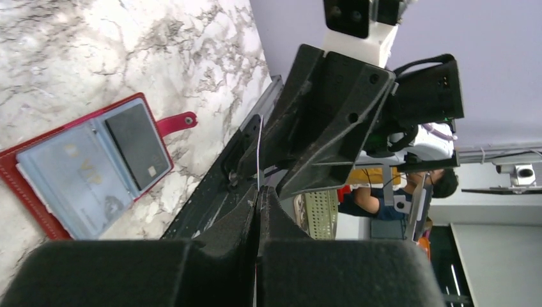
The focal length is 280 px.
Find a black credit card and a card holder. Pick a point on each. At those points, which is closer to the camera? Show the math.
Black credit card: pixel (130, 127), depth ≈ 29.7 cm
Card holder: pixel (78, 173), depth ≈ 24.0 cm
Depths: 24.0 < 29.7
Closer: card holder
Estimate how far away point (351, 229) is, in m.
2.720
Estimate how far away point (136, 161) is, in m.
0.302
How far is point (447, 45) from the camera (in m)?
0.617
